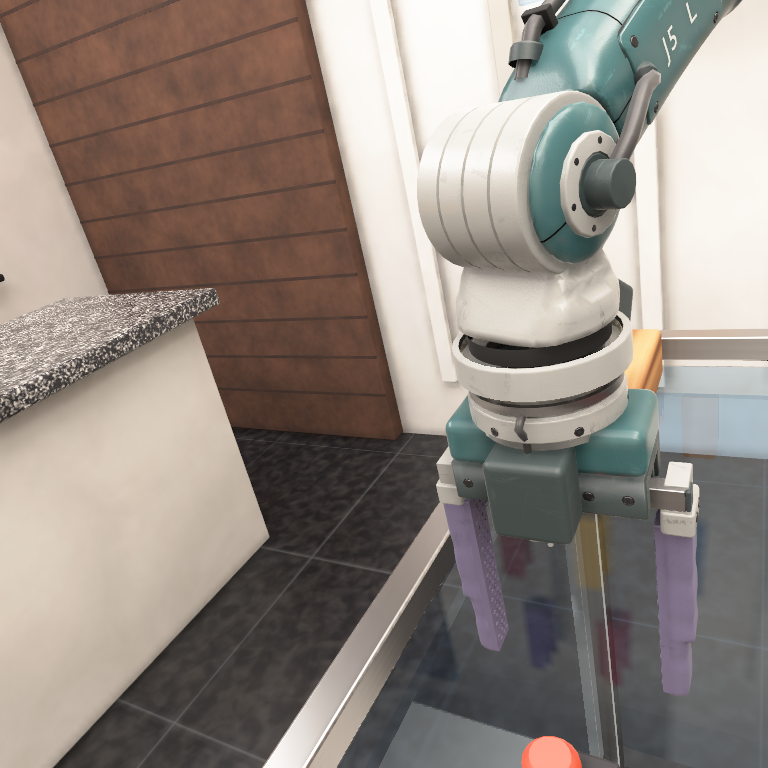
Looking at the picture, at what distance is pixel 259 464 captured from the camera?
2.595 meters

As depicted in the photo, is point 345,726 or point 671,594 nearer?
point 671,594

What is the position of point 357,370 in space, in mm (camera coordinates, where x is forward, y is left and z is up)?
(2453, 101, 52)

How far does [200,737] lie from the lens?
147.4 centimetres

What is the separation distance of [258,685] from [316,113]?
5.482 ft

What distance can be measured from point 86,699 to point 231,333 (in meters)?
1.496

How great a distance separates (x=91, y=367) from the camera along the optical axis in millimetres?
1457

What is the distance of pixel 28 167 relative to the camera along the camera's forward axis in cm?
260.1

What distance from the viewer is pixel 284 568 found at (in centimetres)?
196.3

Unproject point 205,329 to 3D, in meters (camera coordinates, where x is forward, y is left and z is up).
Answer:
(2.745, 0.764, 0.233)

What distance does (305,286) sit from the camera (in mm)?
2384

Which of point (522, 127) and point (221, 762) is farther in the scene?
point (221, 762)

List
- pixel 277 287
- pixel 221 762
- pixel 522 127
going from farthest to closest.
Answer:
pixel 277 287 → pixel 221 762 → pixel 522 127

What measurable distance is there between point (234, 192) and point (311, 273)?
406 millimetres

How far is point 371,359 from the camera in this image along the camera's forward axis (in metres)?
2.397

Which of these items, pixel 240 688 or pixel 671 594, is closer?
pixel 671 594

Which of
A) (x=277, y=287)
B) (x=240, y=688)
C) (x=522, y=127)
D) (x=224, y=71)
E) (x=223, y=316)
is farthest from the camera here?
(x=223, y=316)

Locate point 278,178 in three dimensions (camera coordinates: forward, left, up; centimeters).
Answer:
(222.2, 36.5, 71.2)

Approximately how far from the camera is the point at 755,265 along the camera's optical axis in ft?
5.656

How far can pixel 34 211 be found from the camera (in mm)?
2627

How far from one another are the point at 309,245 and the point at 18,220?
124.2cm

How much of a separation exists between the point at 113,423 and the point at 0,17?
1929mm

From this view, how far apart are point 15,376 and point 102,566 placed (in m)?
0.511
